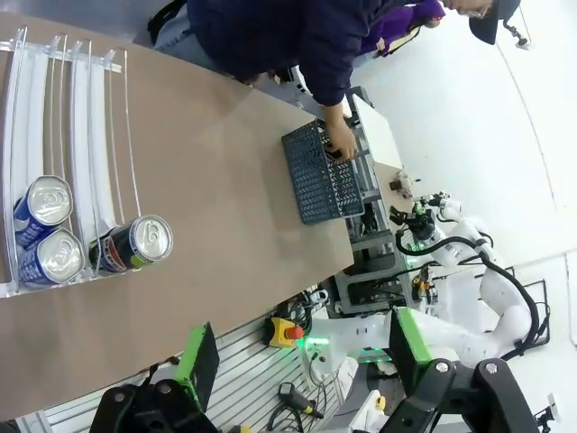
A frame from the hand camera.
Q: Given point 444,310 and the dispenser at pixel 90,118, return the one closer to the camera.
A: the dispenser at pixel 90,118
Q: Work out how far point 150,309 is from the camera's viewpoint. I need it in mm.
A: 478 millimeters
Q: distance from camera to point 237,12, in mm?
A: 656 millimeters
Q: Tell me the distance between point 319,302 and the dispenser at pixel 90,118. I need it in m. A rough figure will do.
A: 0.94 meters
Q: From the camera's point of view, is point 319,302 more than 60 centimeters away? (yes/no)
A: yes
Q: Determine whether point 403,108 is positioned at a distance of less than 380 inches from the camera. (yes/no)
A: yes
